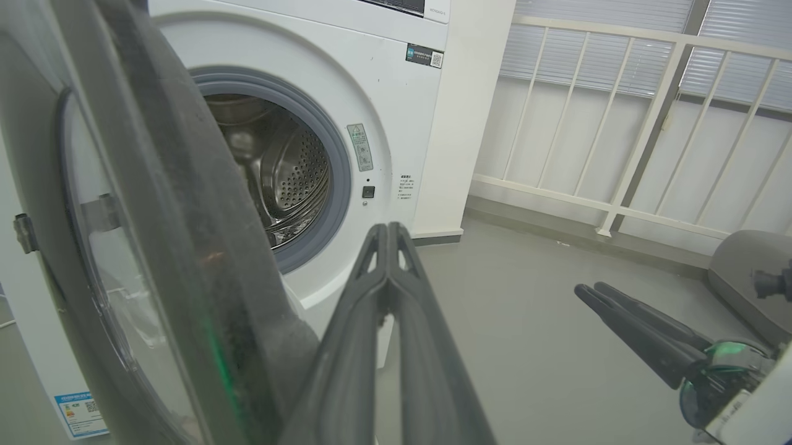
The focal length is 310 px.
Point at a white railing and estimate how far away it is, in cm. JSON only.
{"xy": [611, 206], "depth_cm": 167.9}
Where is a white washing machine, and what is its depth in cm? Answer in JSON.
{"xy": [314, 72], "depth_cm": 43.1}
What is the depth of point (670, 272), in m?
1.486
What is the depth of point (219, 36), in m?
0.372
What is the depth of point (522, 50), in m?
1.616
